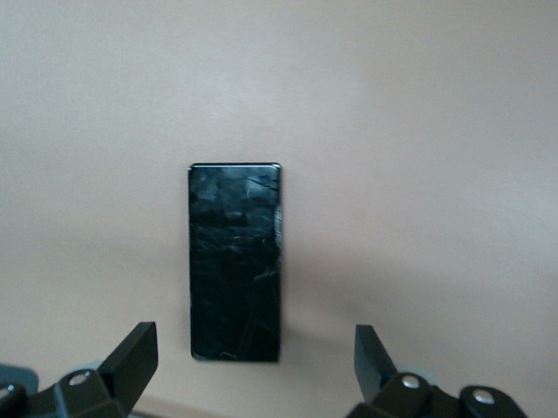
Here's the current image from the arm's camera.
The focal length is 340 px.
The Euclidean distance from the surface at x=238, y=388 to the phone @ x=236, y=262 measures 11.0cm.
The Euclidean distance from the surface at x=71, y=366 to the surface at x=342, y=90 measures 31.7cm.
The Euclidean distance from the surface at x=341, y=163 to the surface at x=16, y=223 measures 26.8cm.
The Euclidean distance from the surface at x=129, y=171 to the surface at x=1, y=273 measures 13.8cm.
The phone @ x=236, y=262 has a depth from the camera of 26.1cm.
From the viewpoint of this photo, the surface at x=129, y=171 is 26.9cm away.
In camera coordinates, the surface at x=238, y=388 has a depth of 28.0cm.
